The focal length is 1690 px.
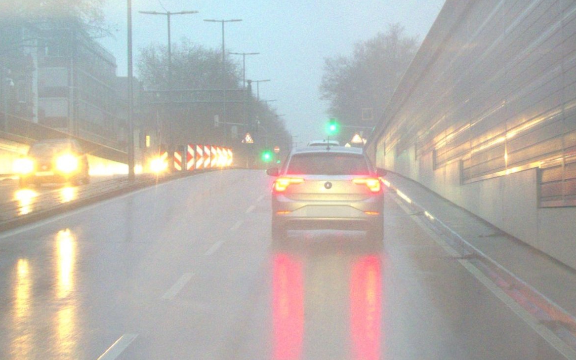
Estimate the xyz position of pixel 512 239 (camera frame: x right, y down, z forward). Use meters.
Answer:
(3.26, 0.86, 24.46)

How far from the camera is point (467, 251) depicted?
24.1m

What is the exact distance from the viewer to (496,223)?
2881 cm

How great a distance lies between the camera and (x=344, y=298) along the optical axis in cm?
2441

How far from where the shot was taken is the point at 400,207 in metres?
24.4

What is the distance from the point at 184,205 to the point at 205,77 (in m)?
5.38

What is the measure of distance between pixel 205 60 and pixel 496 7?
39248 millimetres

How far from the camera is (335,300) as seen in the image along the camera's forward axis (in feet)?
79.9

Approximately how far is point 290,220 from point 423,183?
1.97 m

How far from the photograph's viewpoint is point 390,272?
24.4m

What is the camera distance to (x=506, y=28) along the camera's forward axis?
26.6 meters

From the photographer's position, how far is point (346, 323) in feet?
79.8

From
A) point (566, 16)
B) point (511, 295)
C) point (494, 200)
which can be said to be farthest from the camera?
point (494, 200)

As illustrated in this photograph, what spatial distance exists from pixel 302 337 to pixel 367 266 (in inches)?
54.6

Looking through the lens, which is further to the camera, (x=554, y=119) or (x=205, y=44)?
(x=205, y=44)

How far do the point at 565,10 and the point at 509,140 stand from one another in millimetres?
7018

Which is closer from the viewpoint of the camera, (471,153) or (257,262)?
(257,262)

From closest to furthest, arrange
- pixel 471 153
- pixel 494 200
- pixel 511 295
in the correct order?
pixel 511 295 < pixel 494 200 < pixel 471 153

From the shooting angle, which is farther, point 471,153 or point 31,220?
point 471,153

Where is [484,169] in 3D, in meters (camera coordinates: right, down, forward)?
(3.60, -0.19, 30.93)

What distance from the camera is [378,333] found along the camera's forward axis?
79.8 feet

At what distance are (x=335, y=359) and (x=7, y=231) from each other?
17.8 ft

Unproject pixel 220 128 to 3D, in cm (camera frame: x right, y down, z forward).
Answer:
(-305, -233, 7644)
